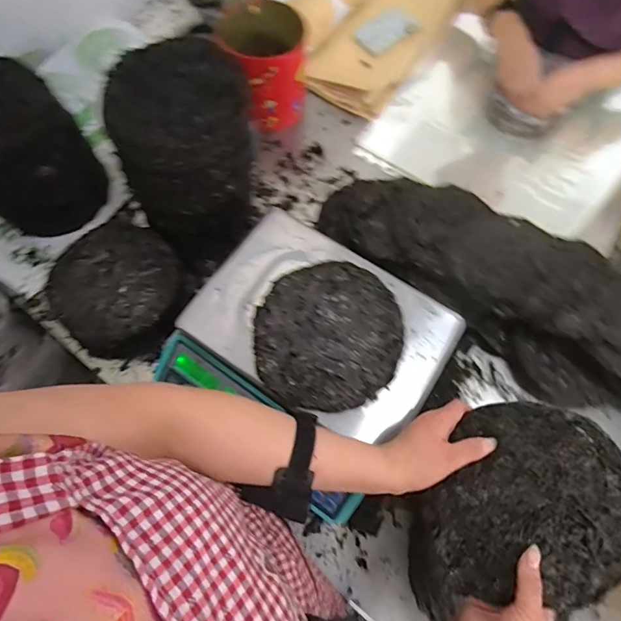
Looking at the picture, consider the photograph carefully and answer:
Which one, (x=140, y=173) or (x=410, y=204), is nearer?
(x=140, y=173)

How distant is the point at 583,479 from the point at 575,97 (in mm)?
749

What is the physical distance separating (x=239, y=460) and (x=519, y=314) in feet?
1.632

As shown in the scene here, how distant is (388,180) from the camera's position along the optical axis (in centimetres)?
82.7

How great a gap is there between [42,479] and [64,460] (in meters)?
0.018

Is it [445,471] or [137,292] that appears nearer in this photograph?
[445,471]

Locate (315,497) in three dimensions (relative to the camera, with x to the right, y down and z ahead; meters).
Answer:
(0.006, 0.243, 0.587)

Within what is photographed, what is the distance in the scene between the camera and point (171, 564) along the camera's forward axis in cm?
23.0

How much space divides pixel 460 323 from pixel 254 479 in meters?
0.355

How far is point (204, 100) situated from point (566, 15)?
838 millimetres

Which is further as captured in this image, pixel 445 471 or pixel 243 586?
pixel 445 471

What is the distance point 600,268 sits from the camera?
29.21 inches

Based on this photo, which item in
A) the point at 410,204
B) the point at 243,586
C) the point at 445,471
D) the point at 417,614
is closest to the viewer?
the point at 243,586

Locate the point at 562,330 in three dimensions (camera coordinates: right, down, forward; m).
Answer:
(0.394, 0.029, 0.688)

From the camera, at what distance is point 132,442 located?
34.2 cm

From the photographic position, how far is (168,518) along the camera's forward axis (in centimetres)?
24.6

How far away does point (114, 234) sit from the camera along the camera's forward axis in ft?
2.353

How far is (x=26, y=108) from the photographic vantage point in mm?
611

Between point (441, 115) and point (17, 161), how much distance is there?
38.80 inches

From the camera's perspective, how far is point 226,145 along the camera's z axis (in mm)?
570

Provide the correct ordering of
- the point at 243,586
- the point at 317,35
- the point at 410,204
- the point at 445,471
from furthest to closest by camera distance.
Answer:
the point at 317,35
the point at 410,204
the point at 445,471
the point at 243,586

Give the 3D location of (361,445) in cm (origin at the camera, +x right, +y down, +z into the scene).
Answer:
(4.9, 12.9, 42.8)

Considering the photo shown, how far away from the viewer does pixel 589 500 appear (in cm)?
43.8
